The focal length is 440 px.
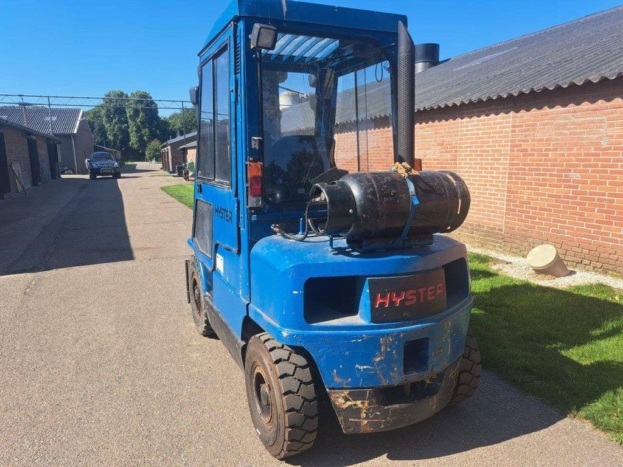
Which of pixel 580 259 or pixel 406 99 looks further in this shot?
pixel 580 259

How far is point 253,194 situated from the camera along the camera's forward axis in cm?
291

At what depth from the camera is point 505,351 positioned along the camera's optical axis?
4.14 m

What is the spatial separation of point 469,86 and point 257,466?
8.64m

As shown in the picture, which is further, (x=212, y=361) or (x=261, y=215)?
(x=212, y=361)

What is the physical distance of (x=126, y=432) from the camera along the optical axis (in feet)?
10.4

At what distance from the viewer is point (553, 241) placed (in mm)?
6898

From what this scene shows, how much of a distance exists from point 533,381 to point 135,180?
1276 inches

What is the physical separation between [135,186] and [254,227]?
1013 inches

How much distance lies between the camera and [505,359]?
4020 millimetres

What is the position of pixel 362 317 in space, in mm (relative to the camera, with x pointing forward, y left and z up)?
(2521, -292, -478)

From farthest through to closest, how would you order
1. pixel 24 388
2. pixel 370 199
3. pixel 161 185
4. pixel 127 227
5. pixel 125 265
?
pixel 161 185
pixel 127 227
pixel 125 265
pixel 24 388
pixel 370 199

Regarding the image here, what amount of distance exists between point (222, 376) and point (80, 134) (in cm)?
5190

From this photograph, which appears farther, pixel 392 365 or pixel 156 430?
pixel 156 430

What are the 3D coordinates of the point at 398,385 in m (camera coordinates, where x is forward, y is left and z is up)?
(2.62, -0.51, -0.90)

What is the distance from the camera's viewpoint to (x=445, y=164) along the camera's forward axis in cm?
922

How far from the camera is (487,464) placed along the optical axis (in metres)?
2.75

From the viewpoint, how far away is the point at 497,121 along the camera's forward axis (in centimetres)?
782

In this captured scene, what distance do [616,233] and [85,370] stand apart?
6579 mm

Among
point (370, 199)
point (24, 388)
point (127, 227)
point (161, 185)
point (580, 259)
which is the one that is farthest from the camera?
point (161, 185)

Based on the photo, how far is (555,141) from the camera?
680 cm

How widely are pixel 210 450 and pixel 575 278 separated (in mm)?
5482

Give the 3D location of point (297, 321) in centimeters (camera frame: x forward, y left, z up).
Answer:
(249, 8, -50)
